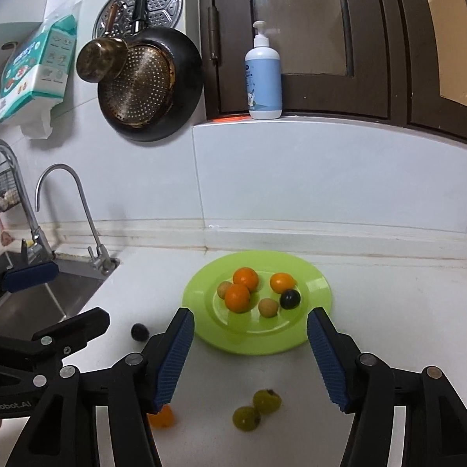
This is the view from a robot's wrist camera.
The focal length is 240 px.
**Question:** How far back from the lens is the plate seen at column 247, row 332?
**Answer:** 306 millimetres

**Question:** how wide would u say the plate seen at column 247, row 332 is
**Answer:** 214 millimetres

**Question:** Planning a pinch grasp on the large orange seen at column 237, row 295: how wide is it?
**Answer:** 33 millimetres

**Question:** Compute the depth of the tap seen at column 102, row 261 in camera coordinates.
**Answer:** 447 millimetres

